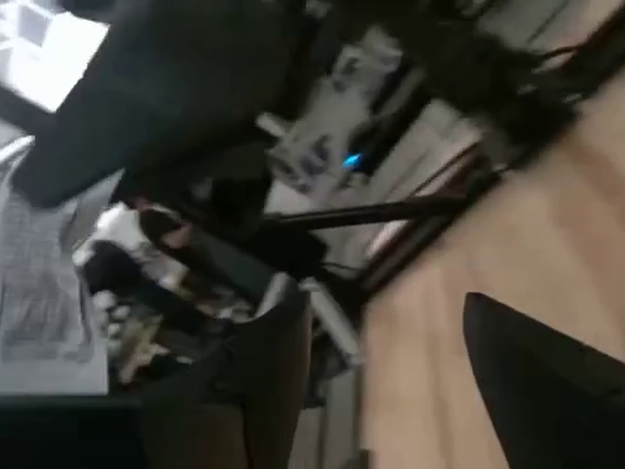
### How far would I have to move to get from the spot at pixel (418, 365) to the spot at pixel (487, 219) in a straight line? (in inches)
7.8in

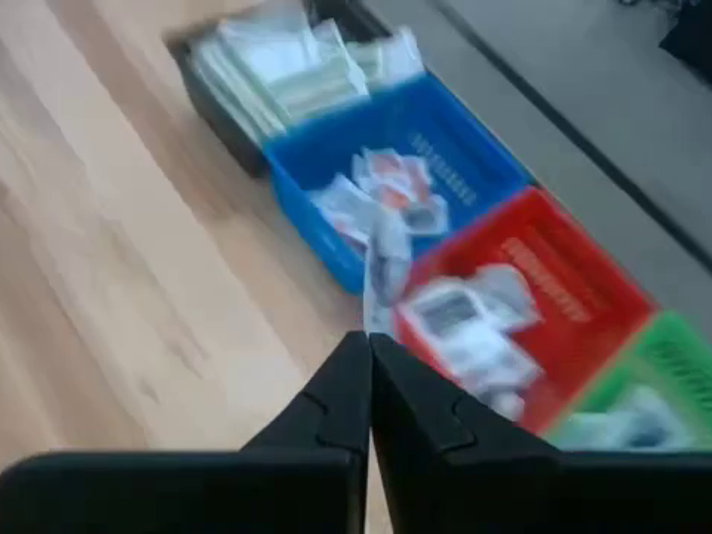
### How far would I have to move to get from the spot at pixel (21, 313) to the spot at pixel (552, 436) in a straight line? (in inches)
12.0in

